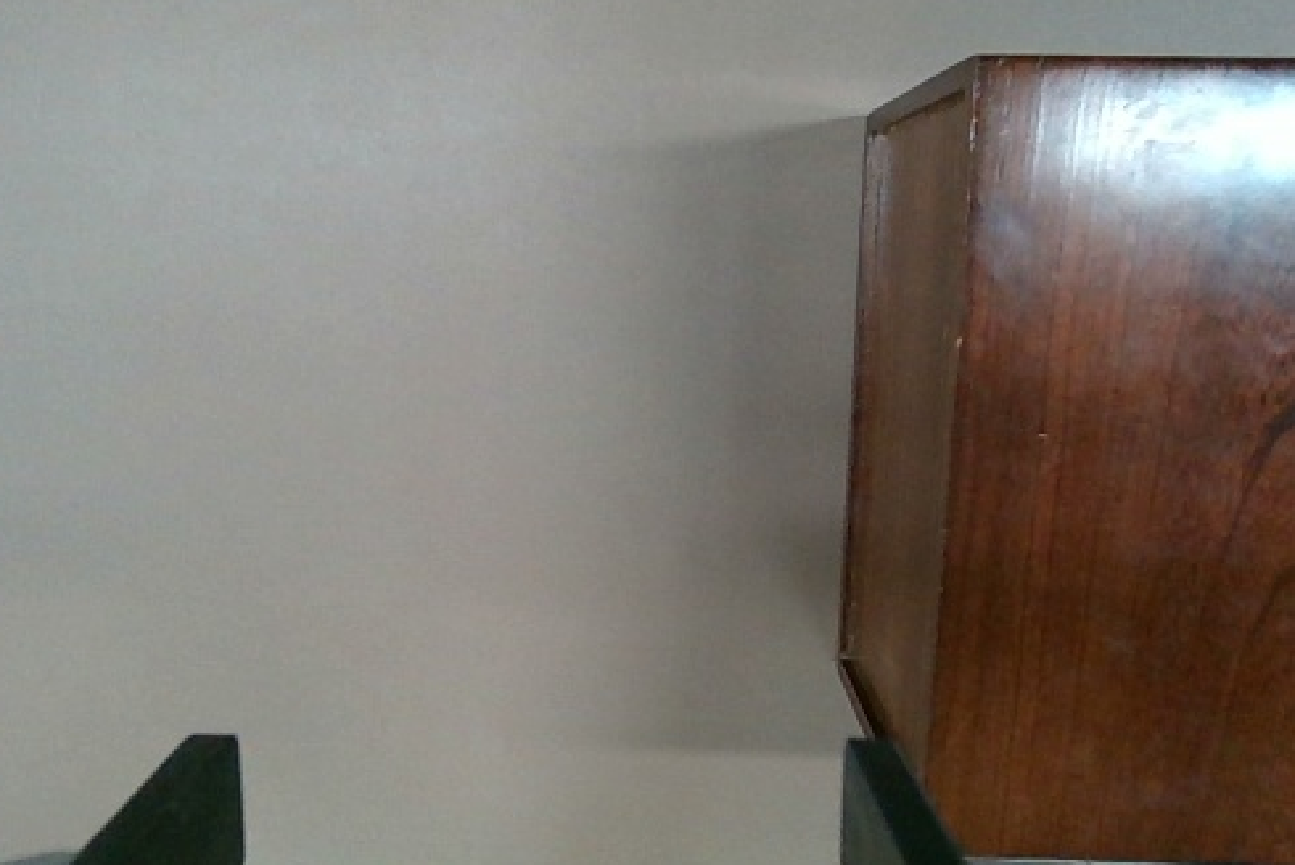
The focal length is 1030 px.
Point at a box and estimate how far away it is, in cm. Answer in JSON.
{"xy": [1180, 464], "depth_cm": 42.0}
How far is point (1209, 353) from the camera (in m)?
0.41
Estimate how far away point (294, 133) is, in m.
0.62
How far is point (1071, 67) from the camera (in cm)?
39.9
